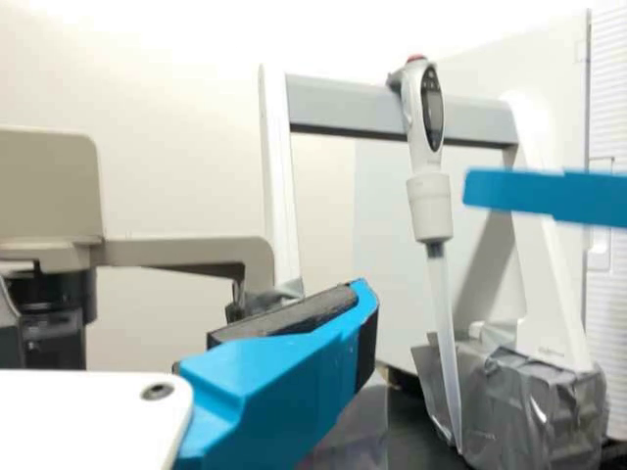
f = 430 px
Input: Would pixel (412, 245) be more than 40 cm from the camera in this shot? Write 1 for yes and 0 for no.
Output: 1
Input: Distance from camera to pixel (292, 111): does it exceed 70 cm? Write 1 for yes and 0 for no.
Output: 0
Input: Which is nearer to the camera, would you say: pixel (271, 301) or pixel (512, 132)?
Output: Pixel (271, 301)
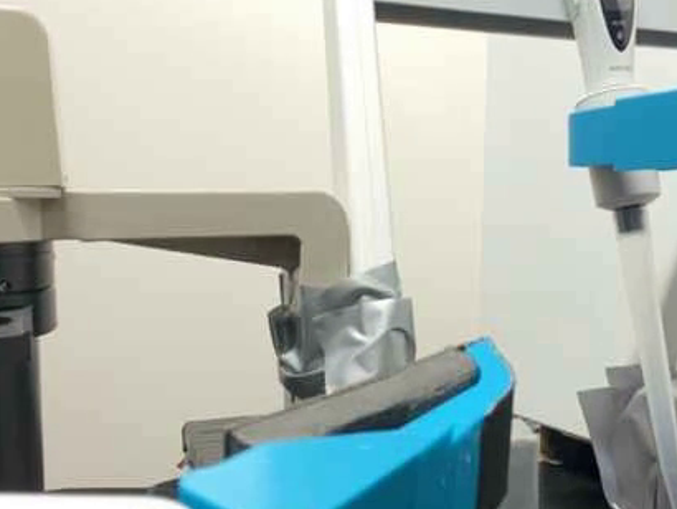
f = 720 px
Input: Would pixel (403, 209) be more than 40 cm from the camera in this shot? Write 1 for yes and 0 for no.
Output: 1
Input: Distance from camera to pixel (32, 481): does it exceed 50 cm? Write 1 for yes and 0 for no.
Output: 0
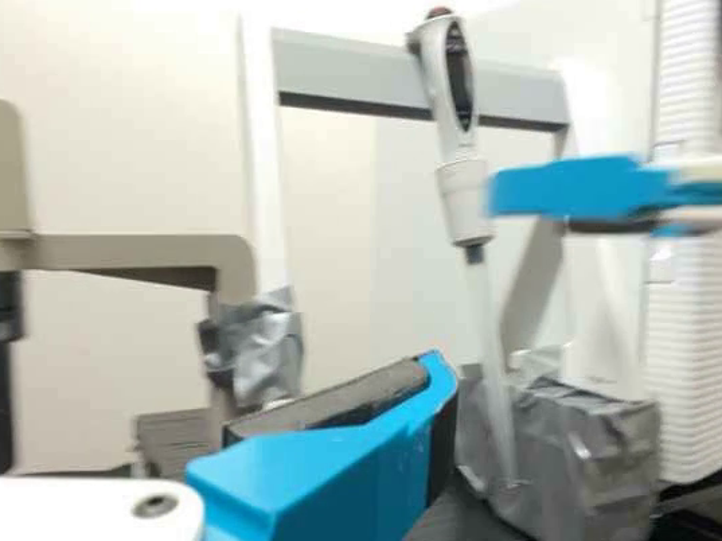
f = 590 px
Input: Would pixel (605, 349) be more than 23 cm from the camera in this shot? Write 1 for yes and 0 for no.
Output: 1
Input: Distance from camera to pixel (402, 241): does it exceed 40 cm? Write 1 for yes and 0 for no.
Output: 1
